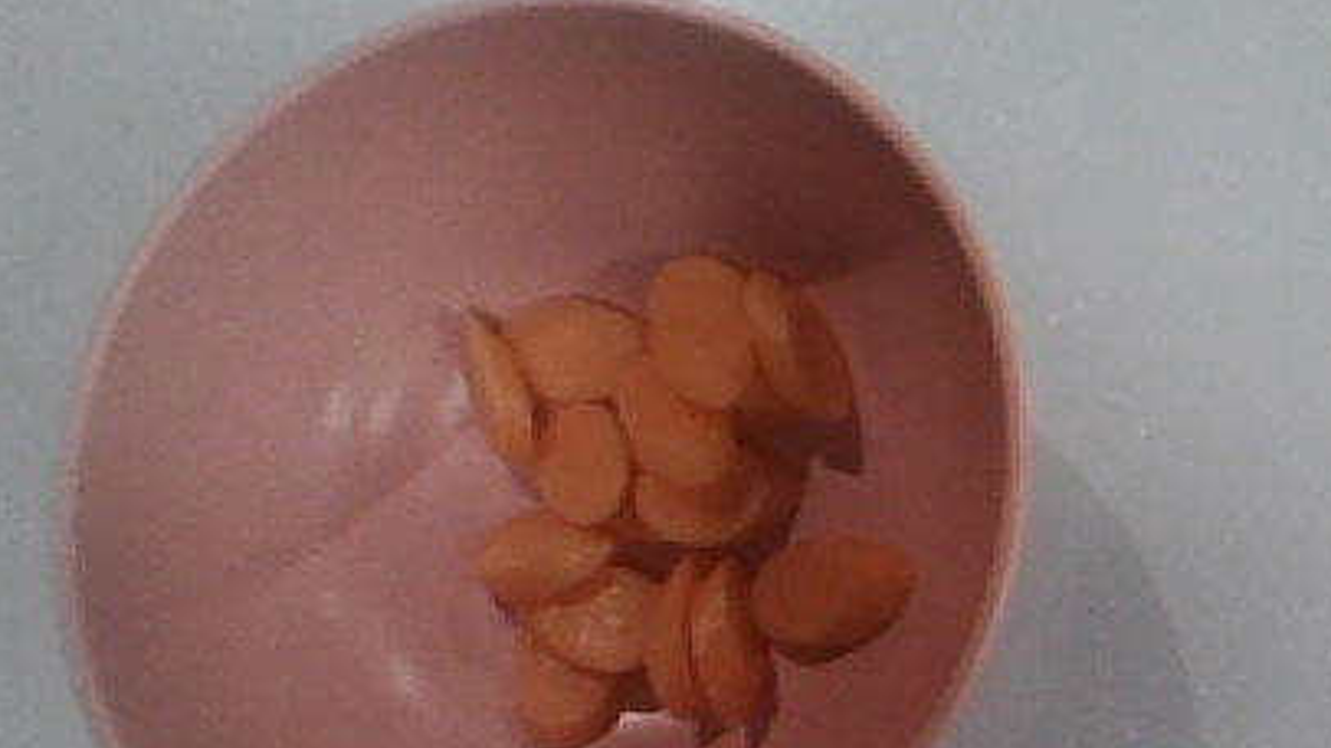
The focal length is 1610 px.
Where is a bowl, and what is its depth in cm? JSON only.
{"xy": [283, 490], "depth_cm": 25.9}
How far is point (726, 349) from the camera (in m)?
0.259
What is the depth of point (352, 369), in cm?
26.4
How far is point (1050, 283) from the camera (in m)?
0.276
